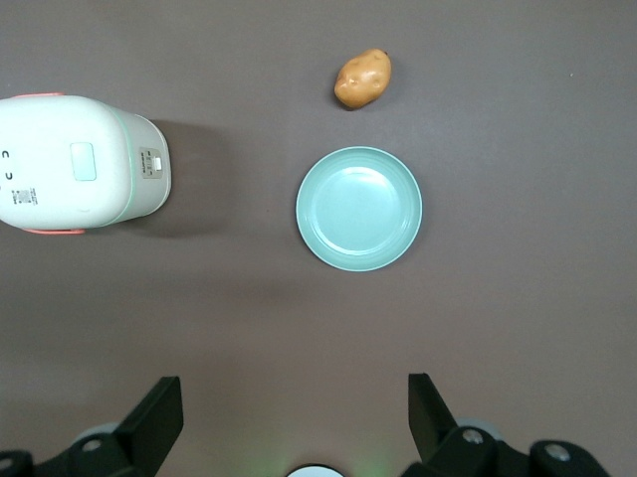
How far away from the viewer does the spot at (x=302, y=457) sit?
Roughly 70.5 cm from the viewpoint.

How far off is the button at (x=83, y=161) from whoever took this picture?
It's 44.9 cm away.

I'd like the distance from the camera to the spot at (x=596, y=331).
That's 64.6 cm.

I want to know how far the spot at (x=439, y=334) is from the camera.
It's roughly 65.6 cm from the lens.

Quick check: how far is the spot at (x=586, y=214) from the button at (x=83, y=161)?
That's roughly 73.1 cm.

